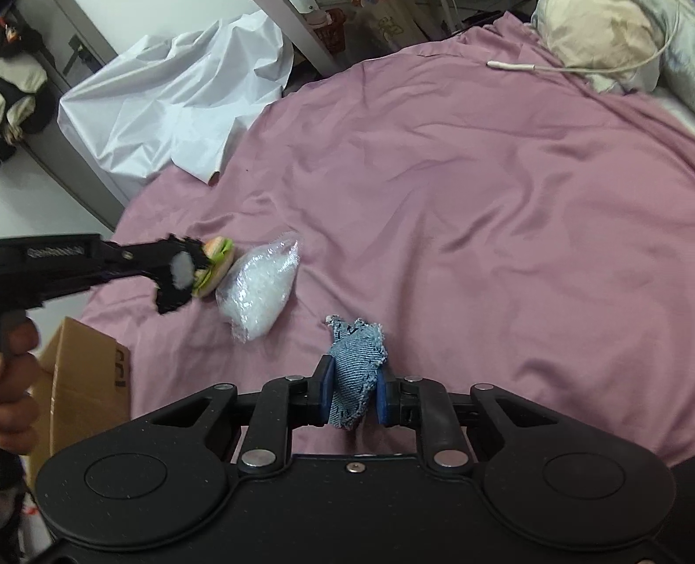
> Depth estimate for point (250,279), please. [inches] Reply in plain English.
Close to 8.8 inches.
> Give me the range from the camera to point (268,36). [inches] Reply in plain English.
19.5 inches or so.
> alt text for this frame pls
A black gripper holds a scrap of blue denim-like fabric over a pink sheet.
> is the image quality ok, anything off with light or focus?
It's evenly lit and mostly clear, though a bit soft and grainy.
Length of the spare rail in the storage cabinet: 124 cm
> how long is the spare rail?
124 cm
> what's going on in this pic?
A two-jaw gripper is pinching a frayed blue cloth piece over a pink sheet, while a second hand-held gripper at the left reaches a burger-like item beside a clear plastic bag.
